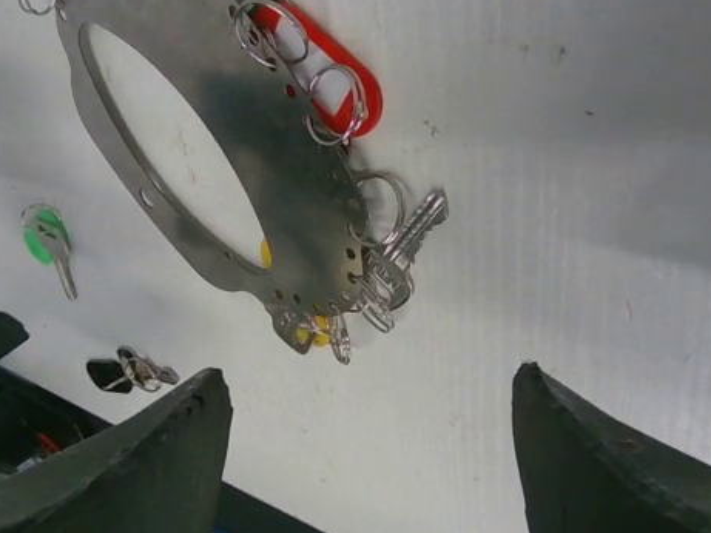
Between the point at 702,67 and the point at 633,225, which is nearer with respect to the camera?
the point at 702,67

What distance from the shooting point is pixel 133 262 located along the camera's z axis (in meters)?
0.322

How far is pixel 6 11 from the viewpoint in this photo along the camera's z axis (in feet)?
0.947

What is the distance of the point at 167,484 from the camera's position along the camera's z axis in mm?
99

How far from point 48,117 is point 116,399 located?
0.606 feet

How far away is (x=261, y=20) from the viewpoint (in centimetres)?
20.6

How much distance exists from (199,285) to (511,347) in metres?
0.149

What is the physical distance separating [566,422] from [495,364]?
10.9 centimetres

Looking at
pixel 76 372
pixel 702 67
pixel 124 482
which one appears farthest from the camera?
pixel 76 372

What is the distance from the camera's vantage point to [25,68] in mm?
301

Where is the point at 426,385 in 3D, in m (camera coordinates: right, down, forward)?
(0.025, 0.043, 0.234)

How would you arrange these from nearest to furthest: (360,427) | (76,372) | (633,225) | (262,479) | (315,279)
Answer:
(633,225) < (315,279) < (360,427) < (262,479) < (76,372)

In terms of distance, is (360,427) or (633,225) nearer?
(633,225)

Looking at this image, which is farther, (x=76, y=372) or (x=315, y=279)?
(x=76, y=372)

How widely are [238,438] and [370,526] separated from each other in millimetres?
84

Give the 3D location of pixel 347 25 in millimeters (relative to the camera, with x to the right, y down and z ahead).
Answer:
(-2, -67, 190)

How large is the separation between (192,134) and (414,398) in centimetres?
12.8

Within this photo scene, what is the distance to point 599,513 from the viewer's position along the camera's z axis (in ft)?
0.278

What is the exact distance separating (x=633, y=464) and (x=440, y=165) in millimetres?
120

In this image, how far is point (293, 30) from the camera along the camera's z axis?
0.200 m

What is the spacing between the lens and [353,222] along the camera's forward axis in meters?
0.214

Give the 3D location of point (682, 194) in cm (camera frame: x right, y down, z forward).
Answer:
(7.7, -1.7, 15.4)

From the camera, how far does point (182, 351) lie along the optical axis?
1.095 ft
